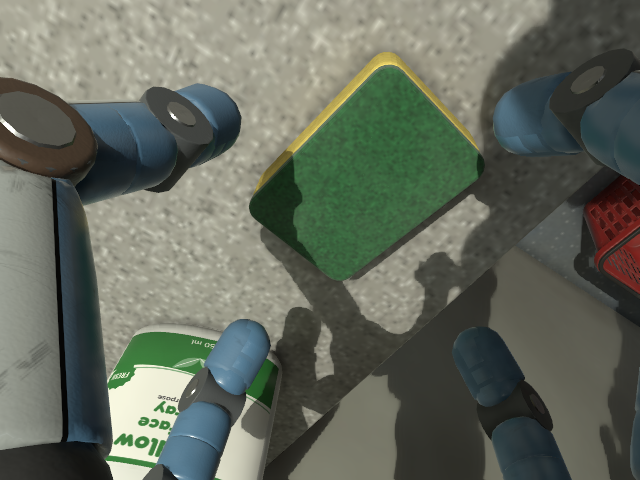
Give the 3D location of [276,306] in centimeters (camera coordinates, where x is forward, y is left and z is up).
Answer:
(29.5, 2.8, -4.3)

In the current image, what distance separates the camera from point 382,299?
284 mm

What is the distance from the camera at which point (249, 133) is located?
231mm

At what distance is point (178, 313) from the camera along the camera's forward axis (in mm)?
306

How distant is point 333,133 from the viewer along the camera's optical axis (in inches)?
7.64

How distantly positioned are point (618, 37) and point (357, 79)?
11.0cm

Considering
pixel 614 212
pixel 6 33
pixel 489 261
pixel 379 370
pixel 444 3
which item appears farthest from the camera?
pixel 614 212

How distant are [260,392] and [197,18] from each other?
0.683 ft

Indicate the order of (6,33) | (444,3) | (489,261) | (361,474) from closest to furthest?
(444,3)
(6,33)
(489,261)
(361,474)

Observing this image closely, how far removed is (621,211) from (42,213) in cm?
143.5

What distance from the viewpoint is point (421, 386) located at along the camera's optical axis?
631mm

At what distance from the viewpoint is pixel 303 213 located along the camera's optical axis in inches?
8.55

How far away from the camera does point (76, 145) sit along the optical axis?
83mm

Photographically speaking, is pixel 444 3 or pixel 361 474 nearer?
pixel 444 3

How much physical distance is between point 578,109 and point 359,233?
4.95 inches

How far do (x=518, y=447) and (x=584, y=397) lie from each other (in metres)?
0.88

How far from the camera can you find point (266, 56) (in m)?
0.21

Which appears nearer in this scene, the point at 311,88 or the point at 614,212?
the point at 311,88

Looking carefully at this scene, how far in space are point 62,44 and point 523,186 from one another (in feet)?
0.77

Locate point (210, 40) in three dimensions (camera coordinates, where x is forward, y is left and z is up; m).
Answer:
(0.208, 0.049, 0.090)

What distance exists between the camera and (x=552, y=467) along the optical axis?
0.15 meters

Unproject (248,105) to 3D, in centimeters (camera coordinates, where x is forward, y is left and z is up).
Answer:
(22.3, 3.5, 6.5)

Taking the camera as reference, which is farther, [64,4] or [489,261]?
[489,261]
